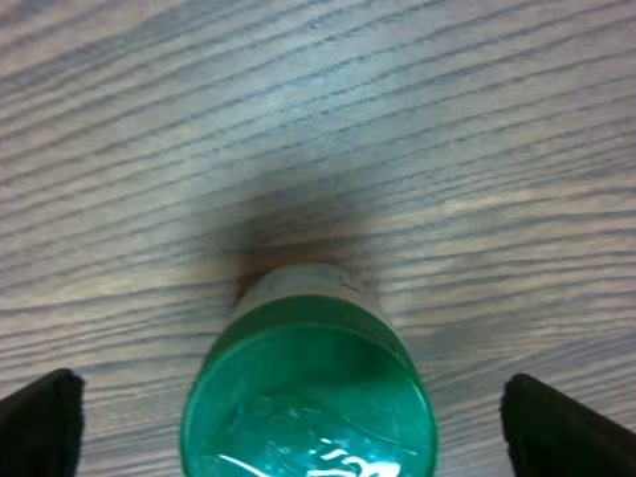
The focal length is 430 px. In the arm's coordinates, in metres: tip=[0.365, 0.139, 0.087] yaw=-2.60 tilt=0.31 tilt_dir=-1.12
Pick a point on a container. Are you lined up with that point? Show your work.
Container: at (309, 406)
Going straight down, the gripper lands at: (302, 394)
Gap right in the picture ≈ 0.001 m
Gap up in the picture ≈ -0.001 m
Picture right, in the arm's axes = (cos(yaw), sin(yaw)) = (cos(-2.60), sin(-2.60)) = (-0.857, -0.516)
Picture up, in the arm's axes = (-sin(yaw), cos(yaw)) = (0.516, -0.857)
Move = gap right × picture right + gap up × picture up = 0.001 × (-0.857, -0.516) + (-0.001) × (0.516, -0.857) = (-0.001, 0.000) m
Goal = tip + move = (0.365, 0.139) + (-0.001, 0.000) = (0.364, 0.139) m
Length of the move = √((-0.001)² + 0.000²) = 0.001 m
Lined up (within 0.02 m)? 0.001 < 0.02, so yes
